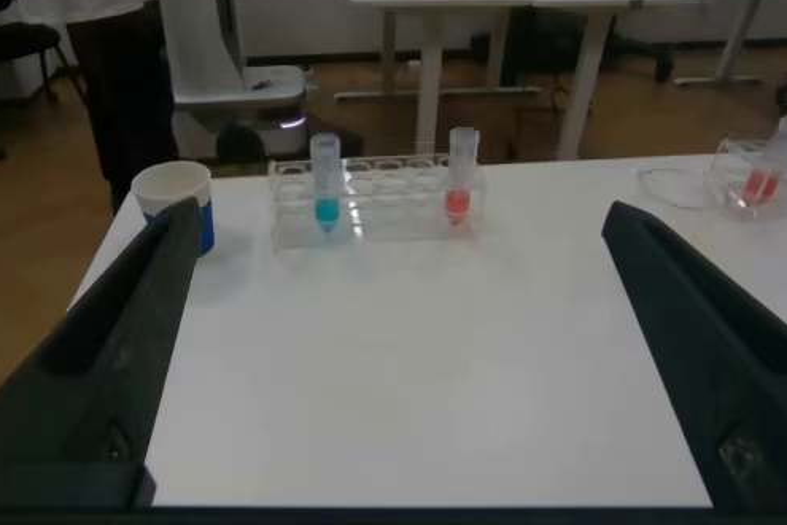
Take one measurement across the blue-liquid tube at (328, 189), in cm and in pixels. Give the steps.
Actual size ≈ 11.2 cm
Endpoints: (324, 133), (331, 232)
Size in the image = √((331 − 324)² + (232 − 133)²) = 99 px
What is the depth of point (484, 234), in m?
0.601
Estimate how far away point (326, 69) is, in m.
3.326
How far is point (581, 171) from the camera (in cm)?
72.4
